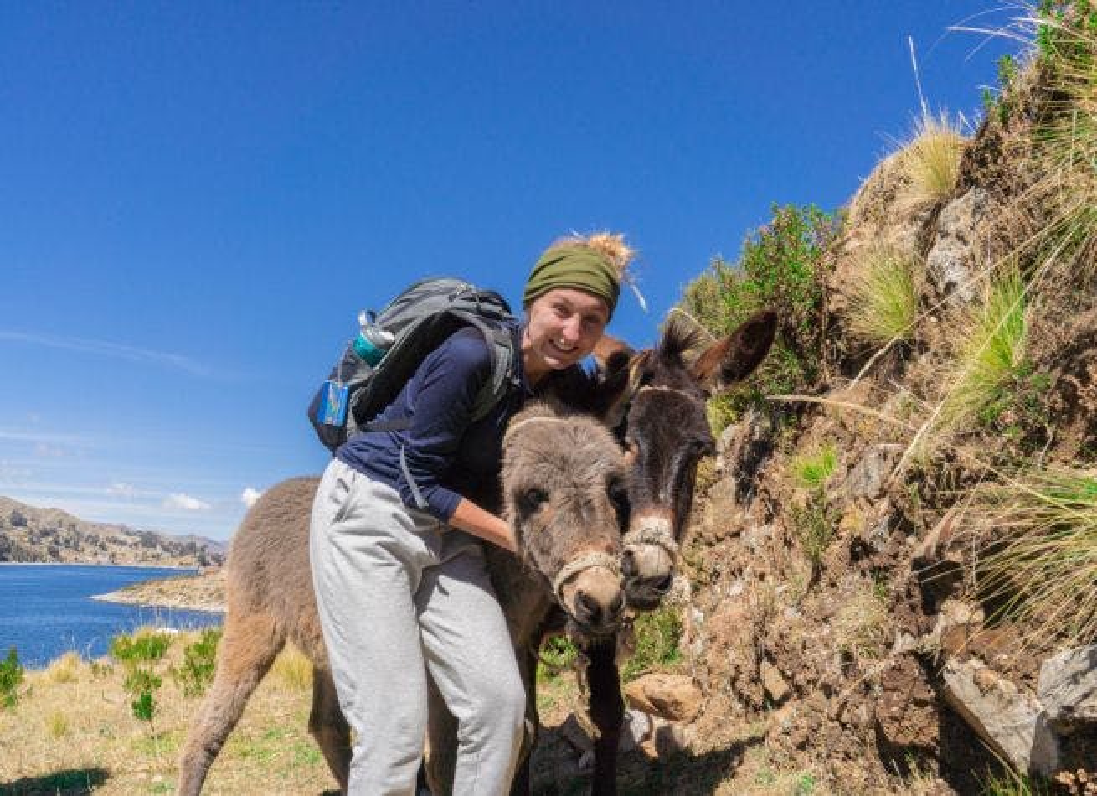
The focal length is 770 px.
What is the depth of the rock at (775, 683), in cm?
496.1
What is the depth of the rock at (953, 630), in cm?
346.7
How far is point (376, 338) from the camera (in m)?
3.557
